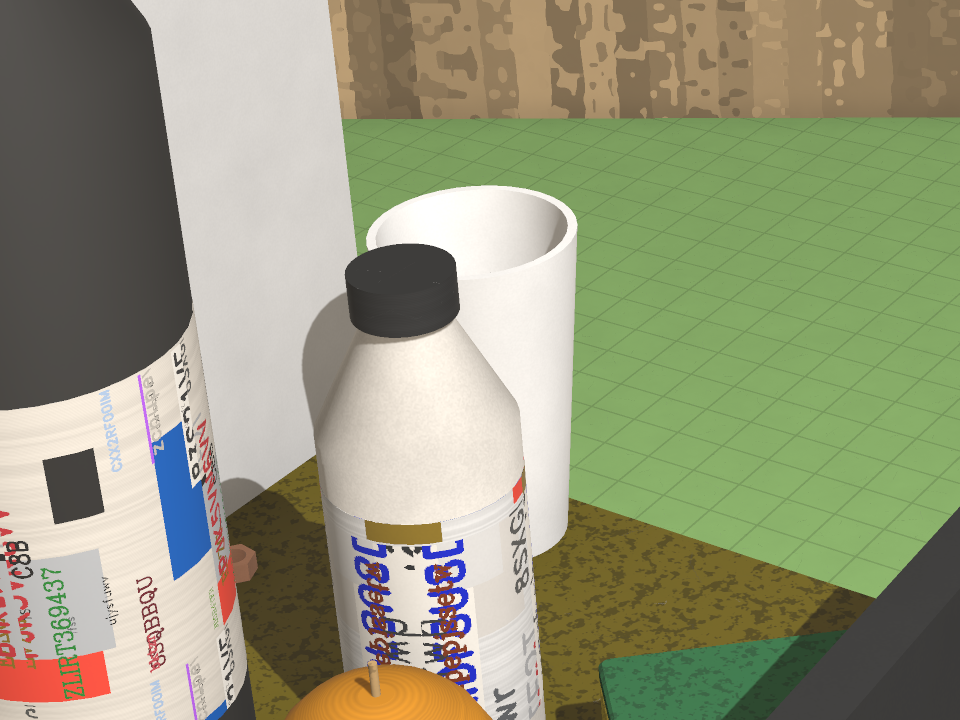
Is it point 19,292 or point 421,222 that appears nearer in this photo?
point 19,292

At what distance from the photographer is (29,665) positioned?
67.4 cm

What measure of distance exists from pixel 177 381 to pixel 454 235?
7.61 inches

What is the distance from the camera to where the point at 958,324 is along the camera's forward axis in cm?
272.3

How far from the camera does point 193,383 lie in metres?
0.672

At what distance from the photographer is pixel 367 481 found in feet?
2.251

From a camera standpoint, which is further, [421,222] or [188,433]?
[421,222]

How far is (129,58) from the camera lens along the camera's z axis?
622mm

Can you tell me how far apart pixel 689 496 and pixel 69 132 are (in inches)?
74.45

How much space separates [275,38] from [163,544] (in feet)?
0.744

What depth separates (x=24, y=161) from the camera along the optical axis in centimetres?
60.6

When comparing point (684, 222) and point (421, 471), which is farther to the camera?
point (684, 222)

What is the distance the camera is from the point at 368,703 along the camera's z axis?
0.673m

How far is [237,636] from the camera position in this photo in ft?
2.350

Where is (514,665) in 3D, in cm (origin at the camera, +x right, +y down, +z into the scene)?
(1.0, 8.7, 72.4)

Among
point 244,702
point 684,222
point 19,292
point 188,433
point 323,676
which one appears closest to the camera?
point 19,292

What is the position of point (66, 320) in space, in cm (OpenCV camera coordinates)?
(-10.2, -1.0, 62.9)

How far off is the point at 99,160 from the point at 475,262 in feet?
0.791

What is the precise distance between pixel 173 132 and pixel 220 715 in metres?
0.199

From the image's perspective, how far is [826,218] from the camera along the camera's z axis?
297.0cm

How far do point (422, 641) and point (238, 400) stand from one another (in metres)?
0.184

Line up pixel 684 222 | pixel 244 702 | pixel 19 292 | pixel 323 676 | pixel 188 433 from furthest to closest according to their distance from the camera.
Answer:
pixel 684 222 > pixel 323 676 > pixel 244 702 > pixel 188 433 > pixel 19 292

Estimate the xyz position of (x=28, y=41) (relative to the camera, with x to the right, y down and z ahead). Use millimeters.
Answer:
(-107, -75, 603)
